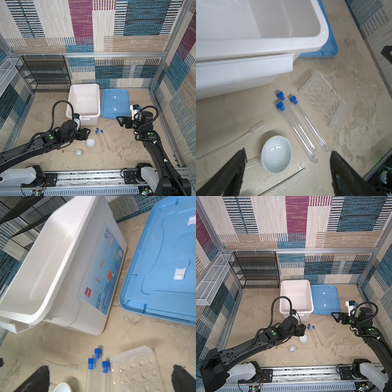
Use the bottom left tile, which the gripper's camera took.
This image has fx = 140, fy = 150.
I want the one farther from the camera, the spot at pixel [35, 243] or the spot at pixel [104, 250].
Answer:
The spot at pixel [35, 243] is farther.
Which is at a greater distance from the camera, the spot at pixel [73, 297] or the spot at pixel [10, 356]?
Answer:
Probably the spot at pixel [10, 356].
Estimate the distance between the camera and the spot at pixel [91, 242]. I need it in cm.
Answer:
I'd say 29.0 centimetres.
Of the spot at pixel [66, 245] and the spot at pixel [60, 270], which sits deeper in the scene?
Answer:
The spot at pixel [66, 245] is the farther one.
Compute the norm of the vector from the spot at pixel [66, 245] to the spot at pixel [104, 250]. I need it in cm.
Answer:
Roughly 21.1 centimetres.
